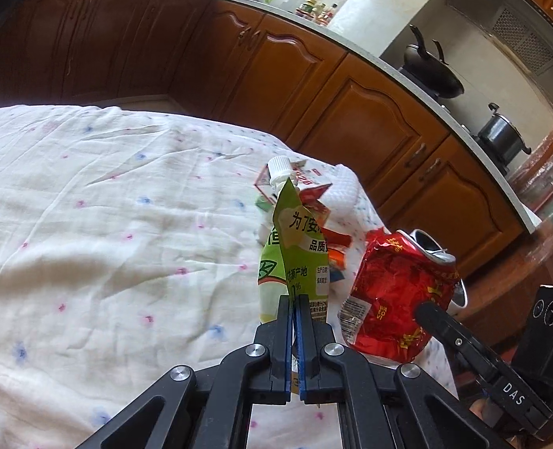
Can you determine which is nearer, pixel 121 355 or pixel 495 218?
pixel 121 355

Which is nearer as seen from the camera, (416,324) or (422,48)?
(416,324)

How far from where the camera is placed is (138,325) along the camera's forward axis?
17.1 centimetres

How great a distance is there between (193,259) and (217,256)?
0.082 ft

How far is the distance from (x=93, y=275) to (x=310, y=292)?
0.181 m

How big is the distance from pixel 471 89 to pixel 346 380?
1.515 m

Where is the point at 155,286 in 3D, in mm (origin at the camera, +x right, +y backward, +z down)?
(-107, -190, 52)

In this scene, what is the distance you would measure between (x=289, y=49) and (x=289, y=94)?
21.1cm

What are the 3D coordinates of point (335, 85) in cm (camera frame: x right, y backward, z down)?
(21.3, -80.4, -53.5)

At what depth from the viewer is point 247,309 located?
0.211 m

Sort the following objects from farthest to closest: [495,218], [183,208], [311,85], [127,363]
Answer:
1. [311,85]
2. [495,218]
3. [183,208]
4. [127,363]

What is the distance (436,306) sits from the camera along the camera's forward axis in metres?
0.147

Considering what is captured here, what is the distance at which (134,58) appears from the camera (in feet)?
2.996

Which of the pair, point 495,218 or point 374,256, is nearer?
point 374,256

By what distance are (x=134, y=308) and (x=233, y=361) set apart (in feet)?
0.520

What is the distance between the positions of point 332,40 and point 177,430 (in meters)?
1.056

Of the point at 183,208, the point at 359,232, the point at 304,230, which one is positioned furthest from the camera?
the point at 359,232

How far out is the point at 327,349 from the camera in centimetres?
7.4

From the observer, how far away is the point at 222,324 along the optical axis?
7.54 inches

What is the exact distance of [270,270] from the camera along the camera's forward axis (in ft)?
0.404

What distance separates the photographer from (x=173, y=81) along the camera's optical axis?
124.1 centimetres

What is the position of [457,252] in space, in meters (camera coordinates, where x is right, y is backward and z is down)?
(0.697, -0.747, 0.099)

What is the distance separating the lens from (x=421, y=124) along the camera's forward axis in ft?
2.238
